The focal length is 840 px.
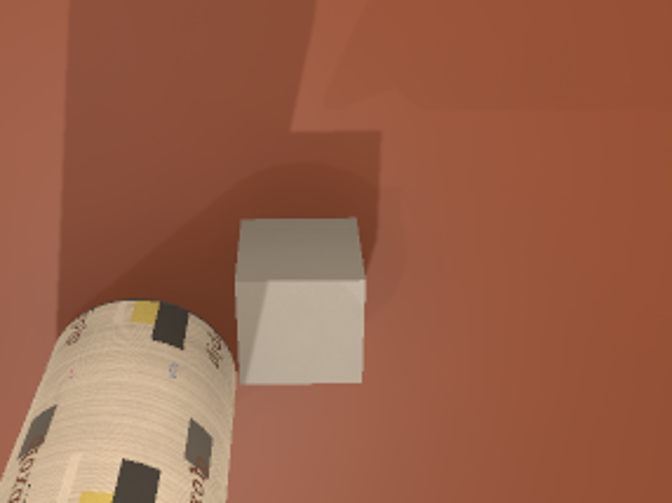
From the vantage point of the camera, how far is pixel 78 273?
230 mm

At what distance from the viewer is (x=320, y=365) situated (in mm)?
211

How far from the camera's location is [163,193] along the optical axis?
0.718ft

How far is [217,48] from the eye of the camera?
0.200 meters

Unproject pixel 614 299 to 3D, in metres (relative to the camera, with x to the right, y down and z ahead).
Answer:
(0.078, 0.013, 0.243)

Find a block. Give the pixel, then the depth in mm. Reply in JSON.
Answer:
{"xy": [299, 302], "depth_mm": 201}

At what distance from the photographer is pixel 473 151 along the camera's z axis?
217 millimetres

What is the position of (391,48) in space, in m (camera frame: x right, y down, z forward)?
(0.013, -0.049, 0.202)

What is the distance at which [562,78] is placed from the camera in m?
0.208

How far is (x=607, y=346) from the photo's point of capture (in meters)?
0.251

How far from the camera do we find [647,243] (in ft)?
0.766
